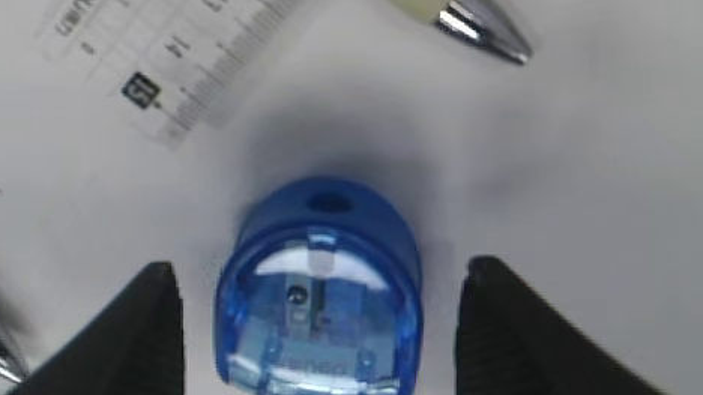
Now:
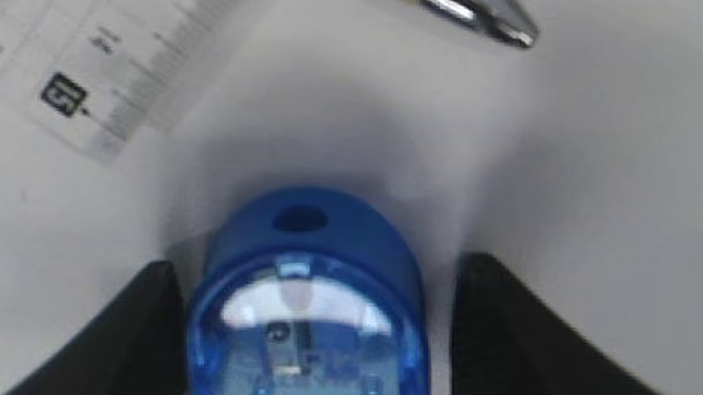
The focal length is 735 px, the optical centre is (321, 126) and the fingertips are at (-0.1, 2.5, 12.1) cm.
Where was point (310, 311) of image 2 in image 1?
[330, 277]
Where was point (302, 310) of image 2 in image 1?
[324, 274]
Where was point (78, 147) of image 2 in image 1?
[150, 135]
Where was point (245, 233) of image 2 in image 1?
[283, 209]
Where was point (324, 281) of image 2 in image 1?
[344, 254]
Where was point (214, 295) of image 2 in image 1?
[254, 255]
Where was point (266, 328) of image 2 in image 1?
[288, 291]
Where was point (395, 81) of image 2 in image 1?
[412, 90]
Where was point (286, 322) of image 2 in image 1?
[305, 287]
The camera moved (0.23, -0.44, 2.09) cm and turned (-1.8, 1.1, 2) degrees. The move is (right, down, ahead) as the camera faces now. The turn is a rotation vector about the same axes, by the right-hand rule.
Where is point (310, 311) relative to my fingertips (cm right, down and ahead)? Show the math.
In image 1: (330, 277)
Lens distortion: small
With the camera's turn undone = (330, 277) rotated by (1.8, -1.1, -2) degrees = (321, 253)
Disparity in y = 253 - 311 = -58 px
Pixels from centre = 253 - 126 = 127 px
Depth = (focal length * move down - pixels from centre * move ahead) / disparity = (735 * (-0.44) - 127 * 2.09) / (-58) = (-323.4 - 265.43) / (-58) = -588.83 / (-58) = 10.2 cm
Right of the camera = (x - centre x) * depth / focal length = (310 - 321) * 10.2 / 735 = -0.2 cm
Down from the camera = (y - centre y) * depth / focal length = (311 - 126) * 10.2 / 735 = 2.6 cm
From the fingertips = (right, down, depth) - fingertips = (-0.2, 2.6, 10.2) - (-0.1, 2.5, 12.1) = (-0.1, 0.1, -1.9) cm
Between the fingers? yes
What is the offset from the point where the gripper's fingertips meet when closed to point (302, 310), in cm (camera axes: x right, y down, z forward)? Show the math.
In image 1: (324, 274)
Lens distortion: small
With the camera's turn undone = (324, 274) rotated by (1.8, -1.1, -2) degrees = (315, 250)
Disparity in y = 250 - 310 = -60 px
Pixels from centre = 250 - 126 = 124 px
Depth = (focal length * move down - pixels from centre * move ahead) / disparity = (735 * (-0.44) - 124 * 2.09) / (-60) = (-323.4 - 259.16) / (-60) = -582.56 / (-60) = 9.7 cm
Right of the camera = (x - centre x) * depth / focal length = (302 - 321) * 9.7 / 735 = -0.3 cm
Down from the camera = (y - centre y) * depth / focal length = (310 - 126) * 9.7 / 735 = 2.4 cm
From the fingertips = (right, down, depth) - fingertips = (-0.3, 2.4, 9.7) - (-0.1, 2.5, 12.1) = (-0.2, -0.1, -2.4) cm
Between the fingers? maybe
